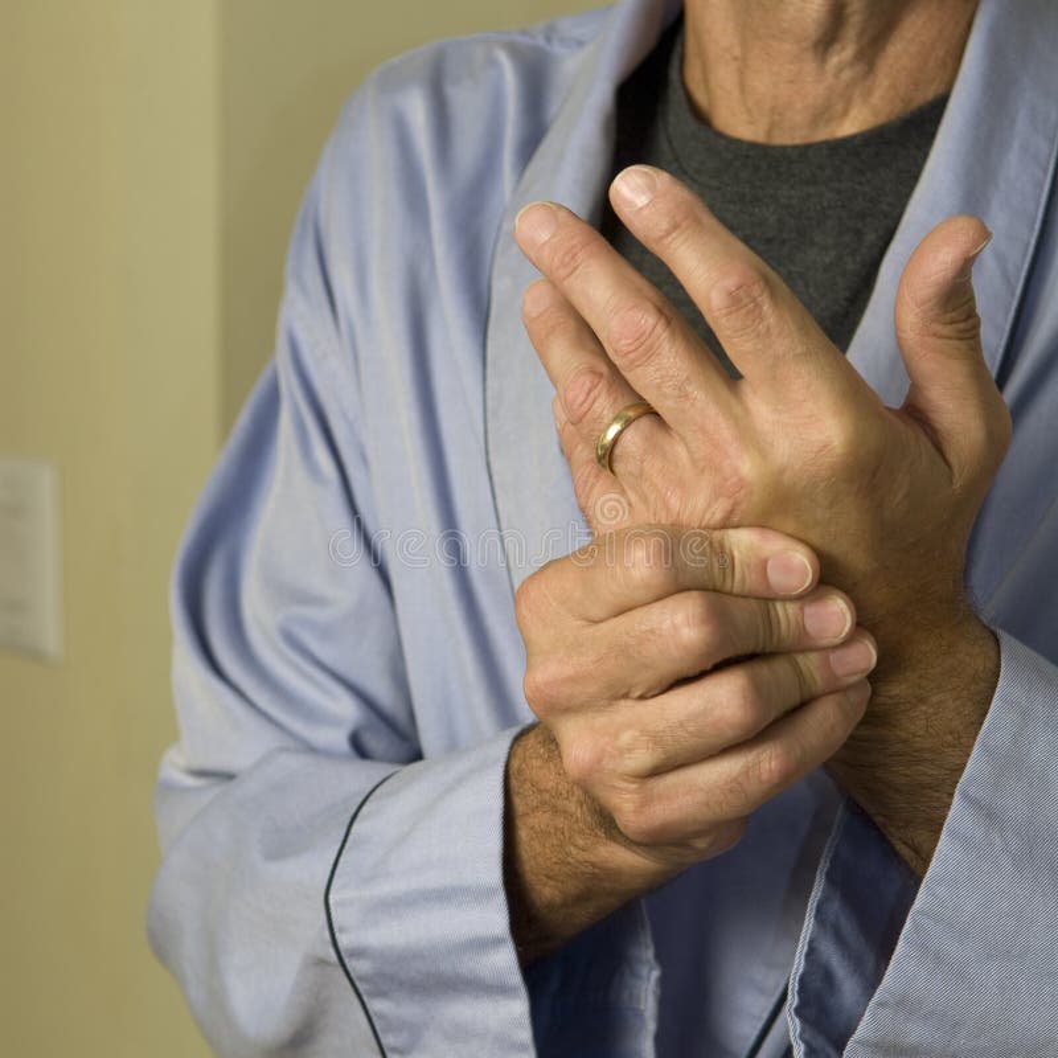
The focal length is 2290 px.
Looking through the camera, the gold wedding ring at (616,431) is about 70.2 centimeters away.
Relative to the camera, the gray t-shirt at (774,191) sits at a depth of 86.6 centimeters.
